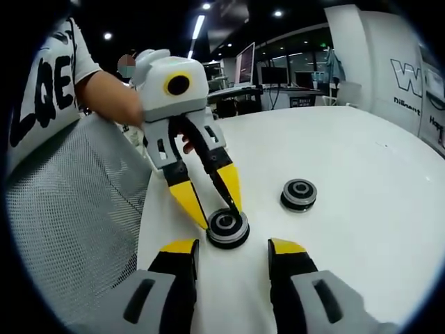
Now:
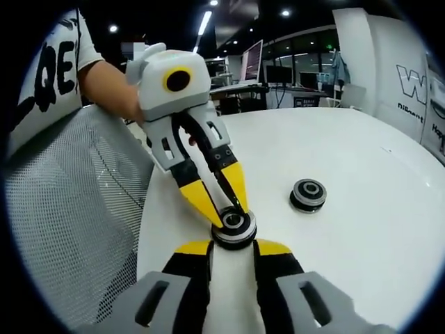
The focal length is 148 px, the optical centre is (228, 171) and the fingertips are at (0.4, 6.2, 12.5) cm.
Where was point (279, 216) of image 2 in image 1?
[270, 216]
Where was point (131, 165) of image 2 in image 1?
[130, 172]
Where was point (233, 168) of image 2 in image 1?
[228, 169]
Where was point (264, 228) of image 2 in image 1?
[256, 228]
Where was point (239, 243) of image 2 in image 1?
[231, 243]
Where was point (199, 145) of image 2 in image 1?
[196, 148]
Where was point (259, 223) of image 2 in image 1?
[250, 222]
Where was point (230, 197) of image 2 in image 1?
[225, 198]
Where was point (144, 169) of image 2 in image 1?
[142, 176]
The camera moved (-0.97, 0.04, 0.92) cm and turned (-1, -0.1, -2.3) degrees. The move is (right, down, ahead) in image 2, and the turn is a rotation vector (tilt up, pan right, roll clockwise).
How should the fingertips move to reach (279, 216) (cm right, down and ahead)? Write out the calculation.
In image 1: (270, 216)
Lens distortion: too large to triangulate
Depth by eye ≈ 15.0 cm
Right of the camera ≈ 5.6 cm
Down from the camera ≈ 5.0 cm
Offset = (right, down, depth) − fingertips = (5.6, 5.0, 15.0) − (0.4, 6.2, 12.5) = (5.2, -1.2, 2.5) cm
If I closed now, would that point be between the fingertips? no
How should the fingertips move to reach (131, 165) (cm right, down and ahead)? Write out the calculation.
In image 1: (130, 172)
Lens distortion: too large to triangulate
Depth by eye ≈ 23.4 cm
Right of the camera ≈ -18.1 cm
Down from the camera ≈ -1.2 cm
Offset = (right, down, depth) − fingertips = (-18.1, -1.2, 23.4) − (0.4, 6.2, 12.5) = (-18.5, -7.4, 10.9) cm
If I closed now, would that point be between the fingertips? no
